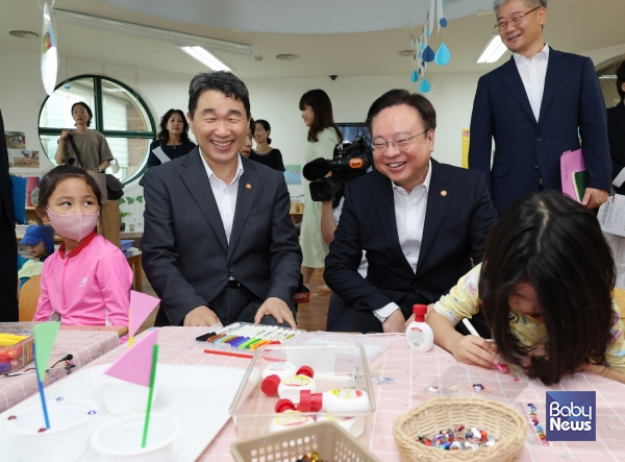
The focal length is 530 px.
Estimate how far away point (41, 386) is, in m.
0.674
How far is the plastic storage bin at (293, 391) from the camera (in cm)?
81.6
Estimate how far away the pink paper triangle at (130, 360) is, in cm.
61.7
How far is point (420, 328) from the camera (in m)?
1.093
